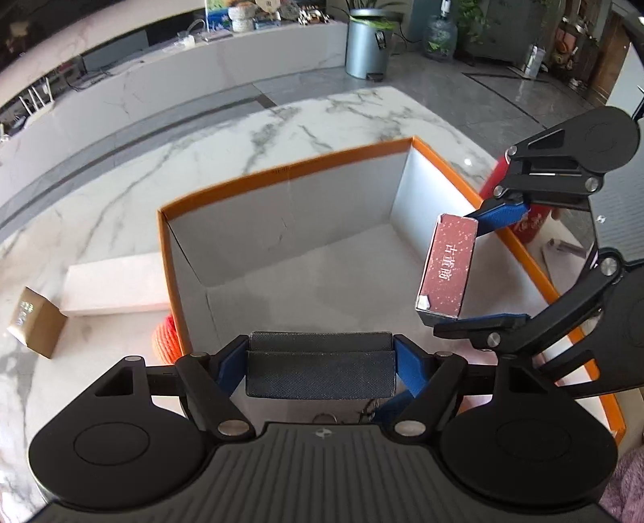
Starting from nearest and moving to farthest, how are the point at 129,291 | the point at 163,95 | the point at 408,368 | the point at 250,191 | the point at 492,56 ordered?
the point at 408,368 → the point at 250,191 → the point at 129,291 → the point at 163,95 → the point at 492,56

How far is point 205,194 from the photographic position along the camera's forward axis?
0.177 metres

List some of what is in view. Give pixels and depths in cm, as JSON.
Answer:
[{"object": "dark textured wallet-like case", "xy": [320, 369], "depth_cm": 12.1}, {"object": "orange-rimmed box", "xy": [282, 171], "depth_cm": 19.1}, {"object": "marble table", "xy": [120, 193], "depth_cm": 33.0}]

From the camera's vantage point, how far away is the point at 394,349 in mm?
124

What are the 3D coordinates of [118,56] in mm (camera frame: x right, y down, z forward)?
(-1087, -1116, 1006)

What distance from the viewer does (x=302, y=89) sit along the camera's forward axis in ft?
4.188

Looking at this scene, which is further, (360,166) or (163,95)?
(163,95)

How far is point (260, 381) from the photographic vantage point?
0.120 m

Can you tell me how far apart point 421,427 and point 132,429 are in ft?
0.216

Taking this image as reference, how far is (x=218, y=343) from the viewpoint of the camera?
0.220m

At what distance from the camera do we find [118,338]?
227 mm

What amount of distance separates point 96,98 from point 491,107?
2.091 meters

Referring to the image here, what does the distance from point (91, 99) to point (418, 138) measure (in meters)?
1.495

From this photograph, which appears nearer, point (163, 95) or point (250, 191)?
point (250, 191)

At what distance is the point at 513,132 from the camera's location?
122.3 cm

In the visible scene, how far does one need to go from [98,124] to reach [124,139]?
20.5 centimetres

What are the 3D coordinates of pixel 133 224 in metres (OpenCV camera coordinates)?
(-0.222, -0.048, 0.300)

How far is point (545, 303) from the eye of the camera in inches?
5.93
